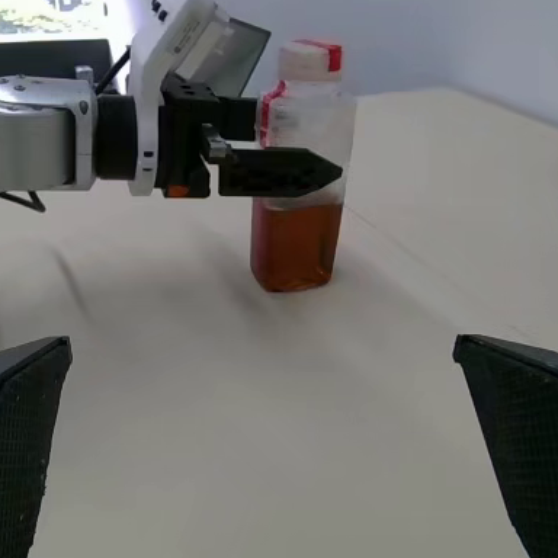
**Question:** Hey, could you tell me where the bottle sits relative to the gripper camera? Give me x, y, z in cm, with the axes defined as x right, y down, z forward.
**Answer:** (6.2, -11.3, 33.6)

